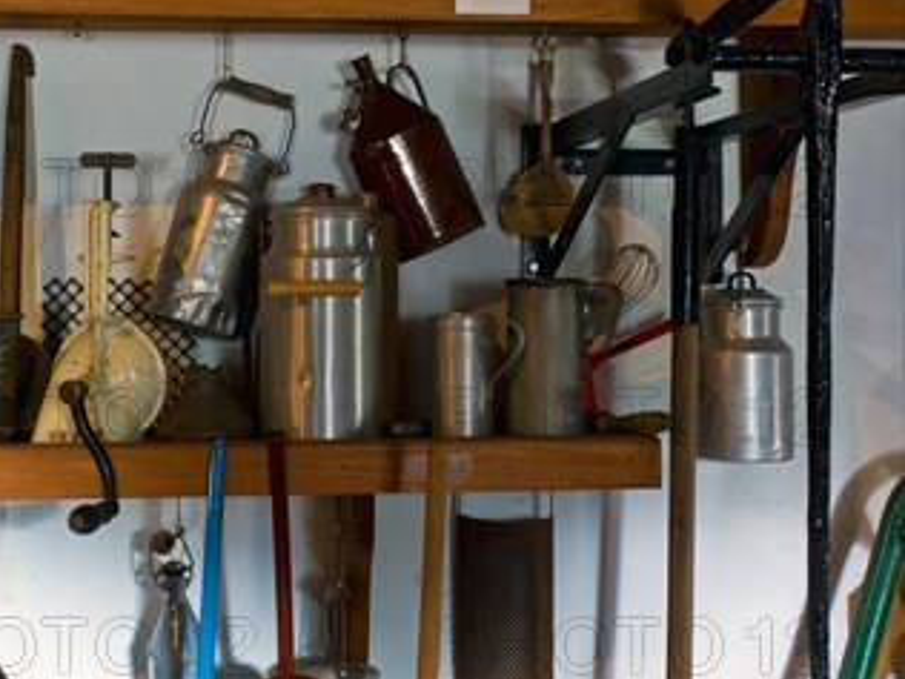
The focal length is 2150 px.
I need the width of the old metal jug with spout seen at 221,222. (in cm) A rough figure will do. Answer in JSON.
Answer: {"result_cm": 9}
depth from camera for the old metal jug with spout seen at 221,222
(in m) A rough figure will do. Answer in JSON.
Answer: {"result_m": 2.07}
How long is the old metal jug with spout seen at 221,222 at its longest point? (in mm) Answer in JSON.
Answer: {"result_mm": 247}
